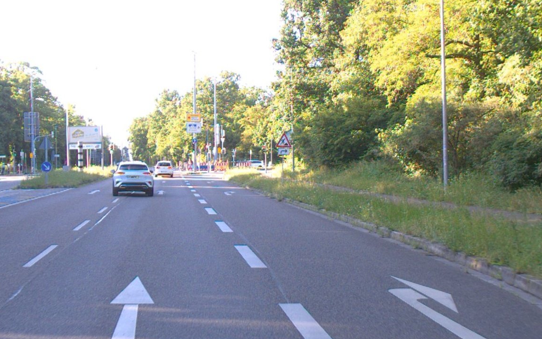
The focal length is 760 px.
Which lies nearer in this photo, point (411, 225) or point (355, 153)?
point (411, 225)

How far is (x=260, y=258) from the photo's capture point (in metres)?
12.5

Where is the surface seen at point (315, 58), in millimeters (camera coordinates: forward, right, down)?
(59864, 3446, -8287)

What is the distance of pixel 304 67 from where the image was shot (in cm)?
6683

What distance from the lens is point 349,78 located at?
182 ft

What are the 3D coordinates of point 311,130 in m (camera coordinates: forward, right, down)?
(50.99, 2.68, -2.46)

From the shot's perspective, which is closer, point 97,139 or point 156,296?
point 156,296

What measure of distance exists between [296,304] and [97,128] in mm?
66873

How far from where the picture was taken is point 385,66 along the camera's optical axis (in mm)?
33168

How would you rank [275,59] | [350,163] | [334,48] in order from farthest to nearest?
[275,59]
[334,48]
[350,163]

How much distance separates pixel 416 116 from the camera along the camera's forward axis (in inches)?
1161

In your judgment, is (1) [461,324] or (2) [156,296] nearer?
(1) [461,324]

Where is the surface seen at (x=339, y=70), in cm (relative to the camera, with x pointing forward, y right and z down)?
(5800, 521, -715)

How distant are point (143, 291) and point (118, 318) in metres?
1.64

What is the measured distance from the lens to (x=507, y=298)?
9.05 metres

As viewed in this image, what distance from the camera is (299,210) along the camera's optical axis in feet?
86.8

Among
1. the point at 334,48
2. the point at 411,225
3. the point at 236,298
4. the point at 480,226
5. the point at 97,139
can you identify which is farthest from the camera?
the point at 97,139

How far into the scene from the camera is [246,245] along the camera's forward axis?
564 inches

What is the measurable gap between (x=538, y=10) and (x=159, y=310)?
1453 centimetres

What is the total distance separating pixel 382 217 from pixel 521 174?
579 cm

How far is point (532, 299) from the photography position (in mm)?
9104

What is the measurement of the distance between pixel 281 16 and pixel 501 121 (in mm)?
35408

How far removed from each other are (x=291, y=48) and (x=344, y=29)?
8470 millimetres
